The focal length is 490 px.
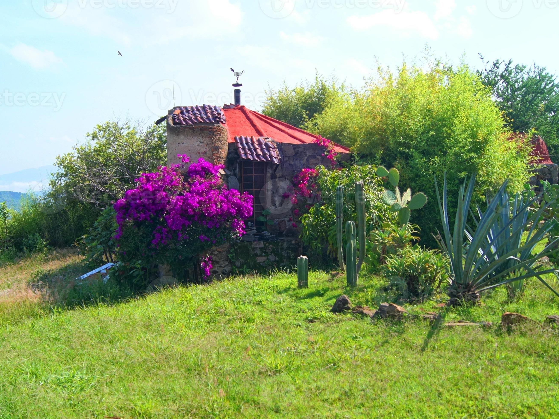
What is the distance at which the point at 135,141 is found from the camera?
1502 cm

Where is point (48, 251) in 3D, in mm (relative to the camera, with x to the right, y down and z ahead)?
(-7244, 1313, 15047)

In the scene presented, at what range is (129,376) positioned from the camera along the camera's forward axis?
4.42 meters

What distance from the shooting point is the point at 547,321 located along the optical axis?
505 centimetres

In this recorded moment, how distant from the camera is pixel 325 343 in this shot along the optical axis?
502cm

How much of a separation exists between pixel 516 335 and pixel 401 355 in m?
1.21

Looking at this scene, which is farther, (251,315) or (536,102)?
(536,102)

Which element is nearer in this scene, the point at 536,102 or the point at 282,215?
the point at 282,215

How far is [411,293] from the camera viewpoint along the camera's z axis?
644 cm

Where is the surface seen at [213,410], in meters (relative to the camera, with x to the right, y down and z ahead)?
(-0.51, 1.56, 3.80)

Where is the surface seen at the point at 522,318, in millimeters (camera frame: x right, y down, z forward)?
(2421, 1092, 5061)

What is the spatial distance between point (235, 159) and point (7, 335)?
621 cm

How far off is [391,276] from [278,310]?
5.18ft

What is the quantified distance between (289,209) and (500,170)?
15.7ft

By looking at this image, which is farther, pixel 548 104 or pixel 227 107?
pixel 548 104

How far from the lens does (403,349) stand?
15.6ft

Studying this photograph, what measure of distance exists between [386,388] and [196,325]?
265cm

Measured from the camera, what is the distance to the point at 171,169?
31.2ft

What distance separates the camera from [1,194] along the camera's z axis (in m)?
18.7

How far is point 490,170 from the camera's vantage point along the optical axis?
10976 millimetres

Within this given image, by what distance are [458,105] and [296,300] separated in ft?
21.6

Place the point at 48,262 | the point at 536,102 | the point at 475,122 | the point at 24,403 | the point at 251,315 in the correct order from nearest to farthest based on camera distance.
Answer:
the point at 24,403
the point at 251,315
the point at 475,122
the point at 48,262
the point at 536,102

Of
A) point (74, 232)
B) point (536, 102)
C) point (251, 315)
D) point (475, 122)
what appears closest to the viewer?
point (251, 315)
